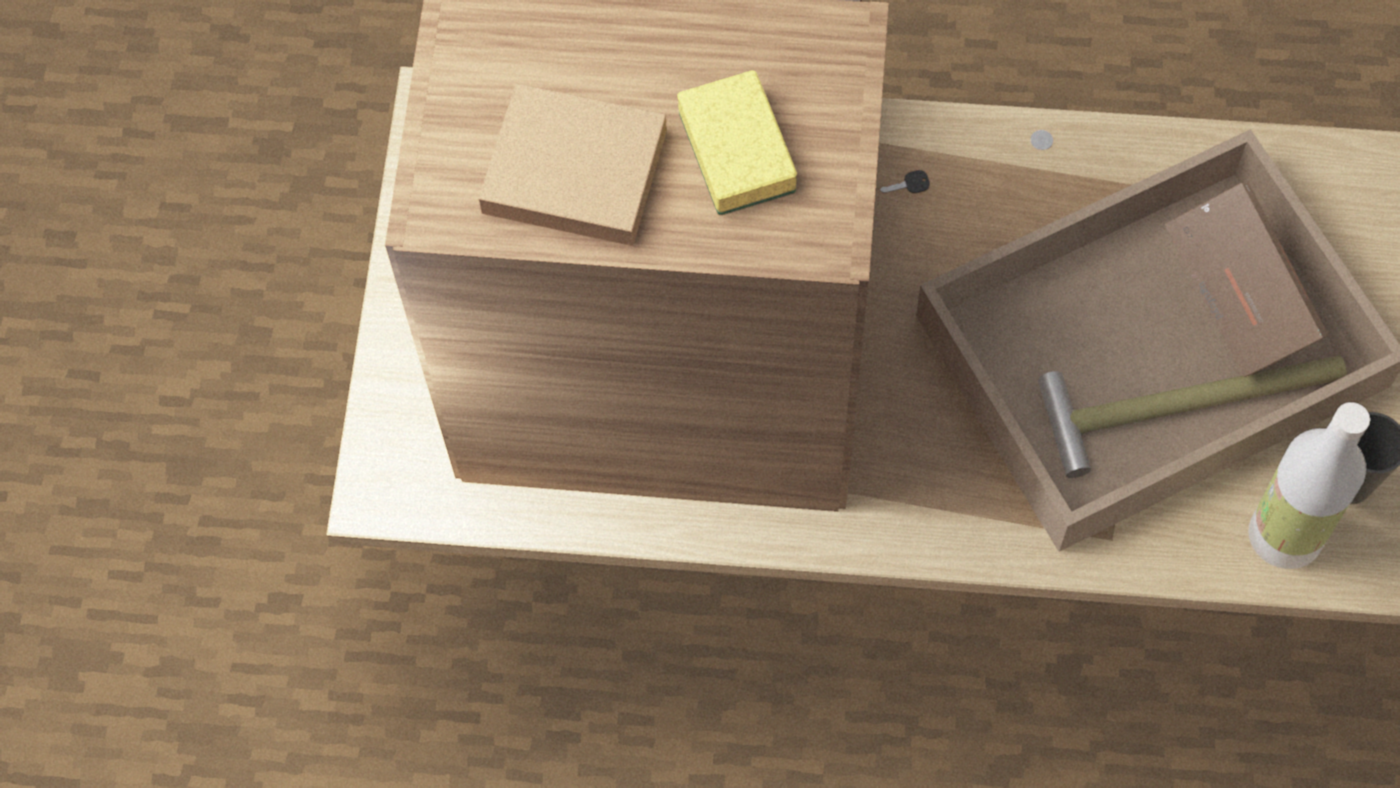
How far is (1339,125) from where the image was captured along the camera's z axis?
3379 mm

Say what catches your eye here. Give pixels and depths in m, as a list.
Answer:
- box (1246, 279): 2.491 m
- sponge (737, 143): 2.041 m

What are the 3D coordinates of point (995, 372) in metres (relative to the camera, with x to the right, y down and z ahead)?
(0.310, -0.023, 2.564)

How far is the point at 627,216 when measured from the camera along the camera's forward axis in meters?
2.021

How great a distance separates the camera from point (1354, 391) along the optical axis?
249.8 cm

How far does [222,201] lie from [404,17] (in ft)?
1.240

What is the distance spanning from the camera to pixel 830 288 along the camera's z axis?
2.035 meters

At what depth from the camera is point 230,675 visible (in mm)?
3091

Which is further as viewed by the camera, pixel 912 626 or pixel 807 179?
pixel 912 626

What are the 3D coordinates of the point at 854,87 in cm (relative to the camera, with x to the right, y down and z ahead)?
(13.3, -26.4, 209.9)

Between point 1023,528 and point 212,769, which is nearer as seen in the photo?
point 1023,528

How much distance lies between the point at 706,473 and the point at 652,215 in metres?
0.455

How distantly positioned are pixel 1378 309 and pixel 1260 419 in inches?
9.15

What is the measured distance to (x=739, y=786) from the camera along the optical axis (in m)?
3.021

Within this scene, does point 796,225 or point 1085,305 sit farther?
point 1085,305

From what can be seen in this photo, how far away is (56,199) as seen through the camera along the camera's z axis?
3.371 m

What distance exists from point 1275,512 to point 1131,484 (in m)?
0.143

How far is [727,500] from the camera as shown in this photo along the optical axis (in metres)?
2.506
